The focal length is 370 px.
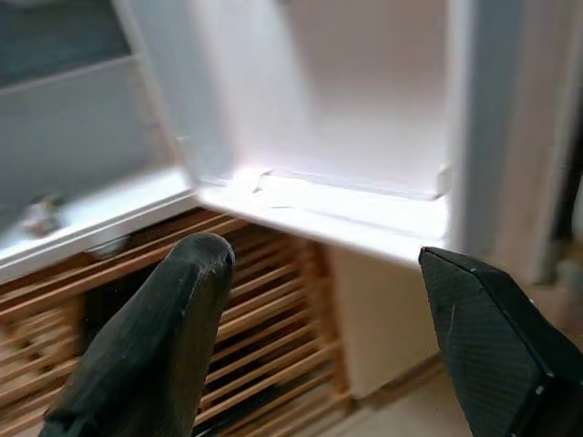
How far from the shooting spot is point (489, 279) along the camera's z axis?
0.237ft

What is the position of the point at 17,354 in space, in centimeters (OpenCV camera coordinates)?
(-49.1, 23.9, 65.0)

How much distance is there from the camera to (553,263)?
278 millimetres

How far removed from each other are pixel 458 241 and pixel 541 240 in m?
0.077

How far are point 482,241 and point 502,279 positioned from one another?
207 mm

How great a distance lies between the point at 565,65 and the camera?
0.203m

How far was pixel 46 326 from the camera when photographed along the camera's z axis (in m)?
0.669

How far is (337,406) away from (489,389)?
2.973 ft

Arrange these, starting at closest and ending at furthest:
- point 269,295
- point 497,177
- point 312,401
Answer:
point 497,177
point 269,295
point 312,401

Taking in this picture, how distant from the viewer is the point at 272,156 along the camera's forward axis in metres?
0.399

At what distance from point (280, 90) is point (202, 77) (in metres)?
0.097

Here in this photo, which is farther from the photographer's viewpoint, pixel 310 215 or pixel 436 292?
pixel 310 215

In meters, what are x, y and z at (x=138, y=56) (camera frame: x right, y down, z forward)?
(-0.154, -0.161, 0.362)

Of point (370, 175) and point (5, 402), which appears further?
point (5, 402)

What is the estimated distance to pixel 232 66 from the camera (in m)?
0.371

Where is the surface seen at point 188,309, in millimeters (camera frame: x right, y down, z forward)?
(-19, 16, 66)

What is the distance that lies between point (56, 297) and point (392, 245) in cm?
43.1

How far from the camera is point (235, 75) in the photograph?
374mm

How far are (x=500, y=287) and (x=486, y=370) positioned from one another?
0.052ft

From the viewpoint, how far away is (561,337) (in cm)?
6.2

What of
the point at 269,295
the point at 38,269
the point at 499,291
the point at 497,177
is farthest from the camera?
the point at 269,295

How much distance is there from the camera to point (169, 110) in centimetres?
39.0

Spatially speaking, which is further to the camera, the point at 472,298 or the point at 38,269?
the point at 38,269
